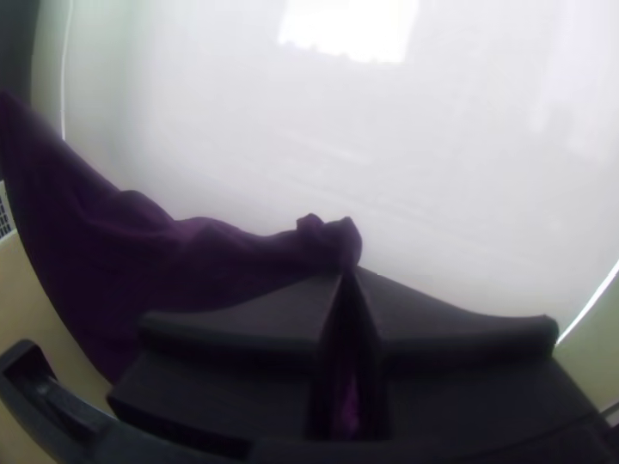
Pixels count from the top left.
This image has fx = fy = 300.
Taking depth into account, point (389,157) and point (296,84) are 8.7 inches apart.
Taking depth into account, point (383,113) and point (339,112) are 3.1 inches apart.
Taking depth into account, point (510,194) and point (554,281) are 10.8 inches apart.
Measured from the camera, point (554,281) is 19.9 inches away.
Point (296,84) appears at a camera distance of 19.5 inches.
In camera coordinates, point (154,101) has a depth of 24.2 inches.
